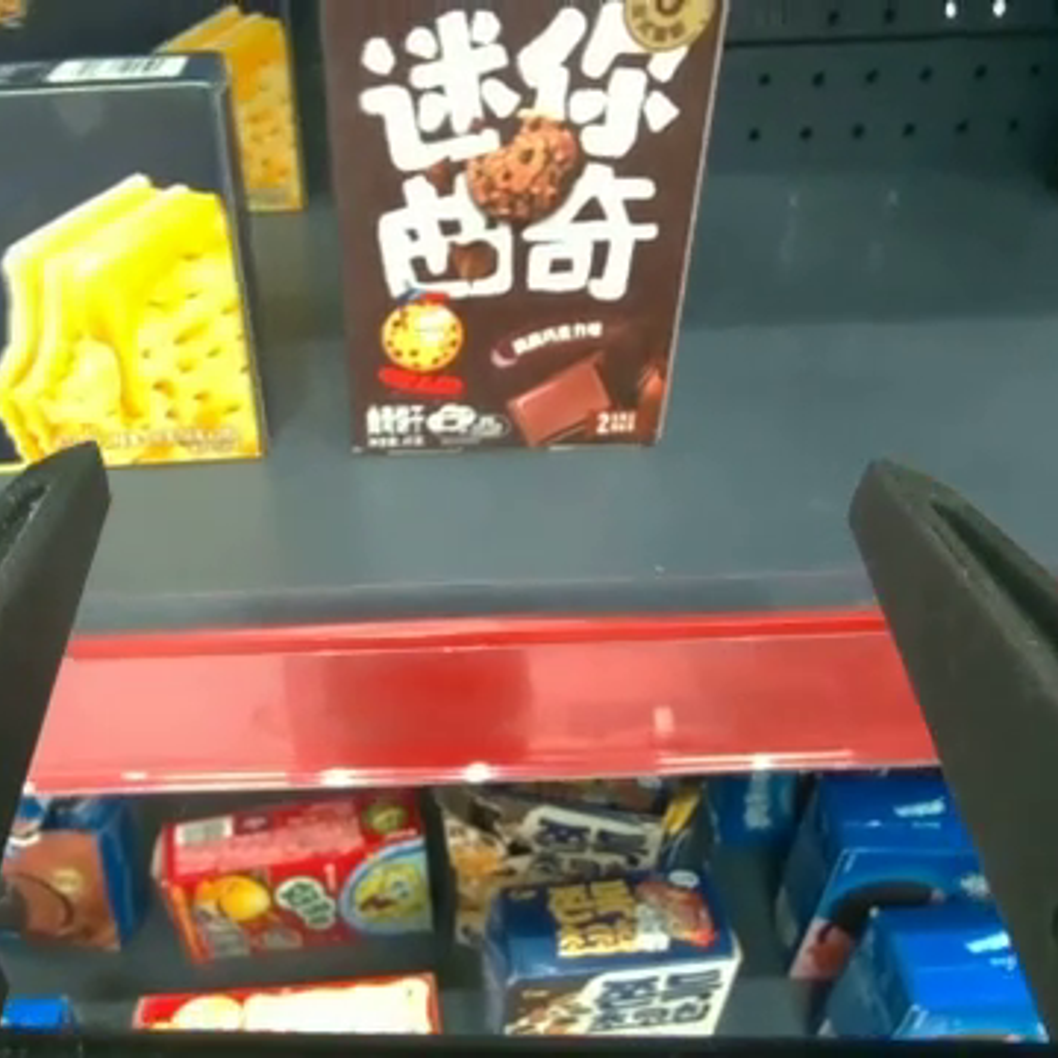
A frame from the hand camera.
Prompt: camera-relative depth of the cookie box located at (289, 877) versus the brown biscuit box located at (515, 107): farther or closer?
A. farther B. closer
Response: A

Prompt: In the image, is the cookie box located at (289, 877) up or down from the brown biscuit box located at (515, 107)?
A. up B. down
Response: B

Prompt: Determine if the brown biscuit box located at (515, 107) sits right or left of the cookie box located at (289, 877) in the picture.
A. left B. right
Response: B

